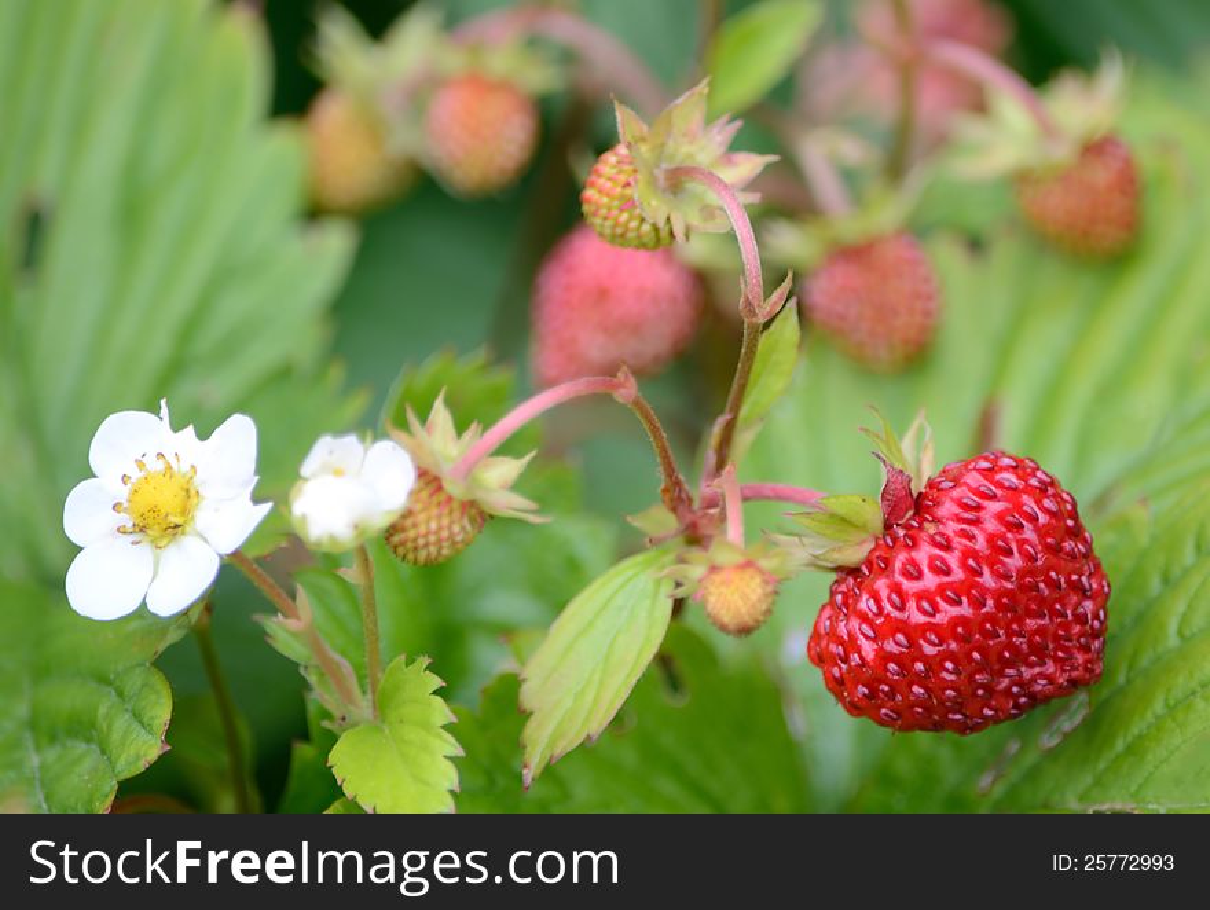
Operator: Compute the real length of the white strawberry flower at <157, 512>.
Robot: 1.5cm
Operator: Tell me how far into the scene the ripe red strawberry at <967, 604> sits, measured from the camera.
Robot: 12.8cm
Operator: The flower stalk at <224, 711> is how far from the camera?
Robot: 14.3cm
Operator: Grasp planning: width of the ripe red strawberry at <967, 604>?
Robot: 1.9cm
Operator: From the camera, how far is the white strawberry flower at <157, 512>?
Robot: 12.6cm
